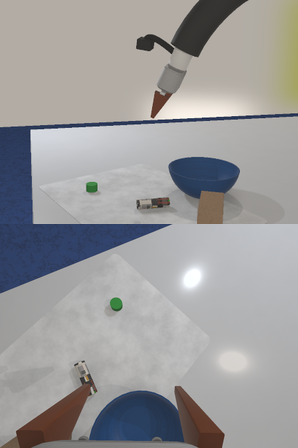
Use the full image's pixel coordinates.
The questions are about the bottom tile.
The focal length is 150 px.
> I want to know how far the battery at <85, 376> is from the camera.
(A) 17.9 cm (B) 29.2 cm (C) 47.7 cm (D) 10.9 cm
(B)
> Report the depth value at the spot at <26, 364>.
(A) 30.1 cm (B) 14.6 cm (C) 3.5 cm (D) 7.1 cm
(A)
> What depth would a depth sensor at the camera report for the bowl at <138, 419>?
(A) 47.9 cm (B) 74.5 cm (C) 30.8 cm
(C)
